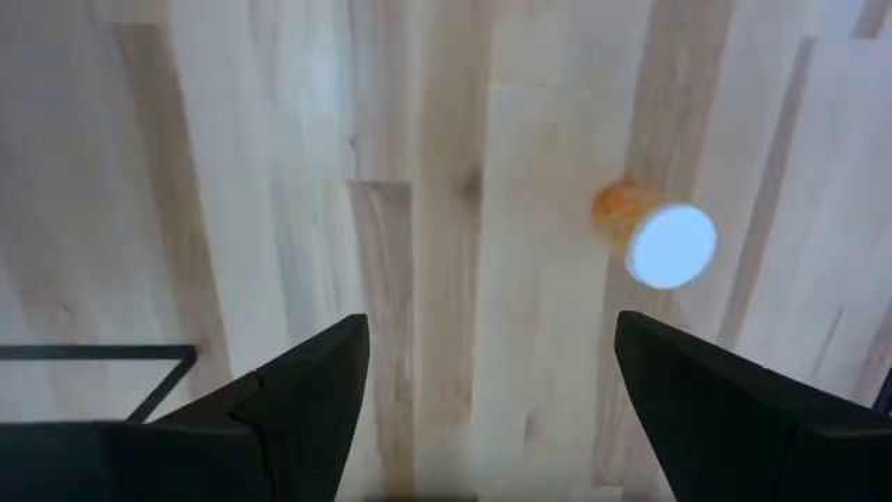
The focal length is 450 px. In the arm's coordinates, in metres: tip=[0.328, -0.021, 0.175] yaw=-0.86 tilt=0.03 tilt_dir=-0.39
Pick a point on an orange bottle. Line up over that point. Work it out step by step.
Orange bottle: at (658, 241)
Spot straight below the gripper: (459, 191)
Gap right in the image ~ 0.094 m
Gap up in the image ~ -0.012 m
Image right, in the arm's axes = (cos(yaw), sin(yaw)) = (cos(-0.86), sin(-0.86)) = (0.652, -0.758)
Image up, in the arm's axes = (-sin(yaw), cos(yaw)) = (0.758, 0.652)
Move = gap right * image right + gap up * image up = 0.094 * (0.652, -0.758) + (-0.012) * (0.758, 0.652) = (0.052, -0.079) m
Target = tip + move = (0.328, -0.021) + (0.052, -0.079) = (0.380, -0.100) m
Distance to move = sqrt(0.052**2 + (-0.079)**2) = 0.095 m
Lined up before the move (within 0.02 m)? 0.095 >= 0.02, so no
